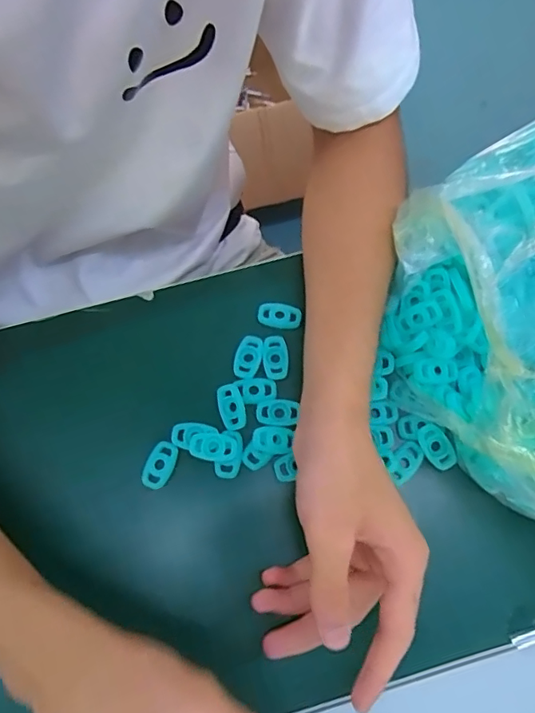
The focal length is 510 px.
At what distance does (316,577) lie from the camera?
0.855 ft

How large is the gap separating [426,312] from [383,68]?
0.516 feet

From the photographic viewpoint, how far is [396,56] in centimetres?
31.9

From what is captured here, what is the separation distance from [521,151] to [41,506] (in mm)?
423

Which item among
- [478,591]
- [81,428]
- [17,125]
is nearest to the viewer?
[17,125]

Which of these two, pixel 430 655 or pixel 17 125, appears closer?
pixel 17 125

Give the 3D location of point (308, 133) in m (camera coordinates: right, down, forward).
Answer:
(0.081, -0.440, 1.009)

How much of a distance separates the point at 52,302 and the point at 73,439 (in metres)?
0.125

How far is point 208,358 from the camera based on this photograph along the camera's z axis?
1.550 feet

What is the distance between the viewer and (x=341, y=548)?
0.259 metres

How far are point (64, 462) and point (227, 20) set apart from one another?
1.048 feet

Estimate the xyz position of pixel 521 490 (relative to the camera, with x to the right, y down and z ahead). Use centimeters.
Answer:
(15.1, 8.0, 30.4)

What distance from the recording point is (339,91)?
324 millimetres

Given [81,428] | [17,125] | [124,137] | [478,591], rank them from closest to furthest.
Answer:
[17,125] < [124,137] < [478,591] < [81,428]

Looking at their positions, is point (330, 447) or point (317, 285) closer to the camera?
point (330, 447)

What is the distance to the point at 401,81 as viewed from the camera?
1.103 feet

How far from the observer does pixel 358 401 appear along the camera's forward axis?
0.984 feet

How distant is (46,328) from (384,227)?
0.277 metres

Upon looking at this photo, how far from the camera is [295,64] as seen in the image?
31.0cm

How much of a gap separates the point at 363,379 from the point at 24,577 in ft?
0.716

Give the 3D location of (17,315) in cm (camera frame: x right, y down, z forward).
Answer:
(-22.2, -3.6, 45.3)

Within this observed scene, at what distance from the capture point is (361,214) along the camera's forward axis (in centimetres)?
35.2
